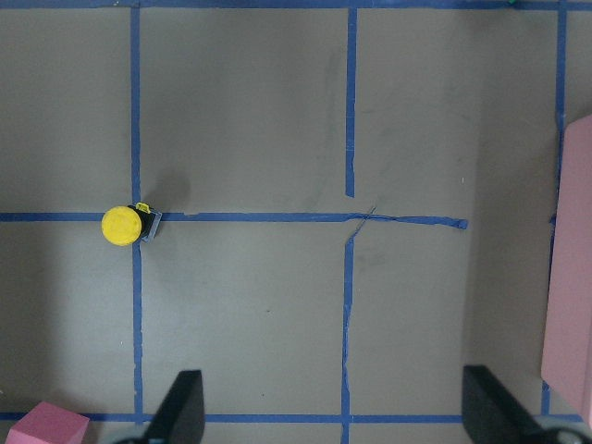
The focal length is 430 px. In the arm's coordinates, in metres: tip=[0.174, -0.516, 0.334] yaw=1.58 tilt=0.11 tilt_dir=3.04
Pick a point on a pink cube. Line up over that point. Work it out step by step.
Pink cube: at (48, 425)
Going straight down, the gripper lands at: (308, 274)
Gap right in the image ≈ -0.288 m
Gap up in the image ≈ -0.154 m
Image right, in the arm's axes = (cos(yaw), sin(yaw)) = (cos(1.58), sin(1.58)) = (-0.009, 1.000)
Image up, in the arm's axes = (-sin(yaw), cos(yaw)) = (-1.000, -0.009)
Move = gap right * image right + gap up * image up = -0.288 * (-0.009, 1.000) + (-0.154) * (-1.000, -0.009) = (0.157, -0.287) m
Target = tip + move = (0.174, -0.516) + (0.157, -0.287) = (0.331, -0.803) m
Distance to move = sqrt(0.157^2 + (-0.287)^2) = 0.327 m
Lined up to begin with (within 0.02 m)? 0.327 >= 0.02, so no
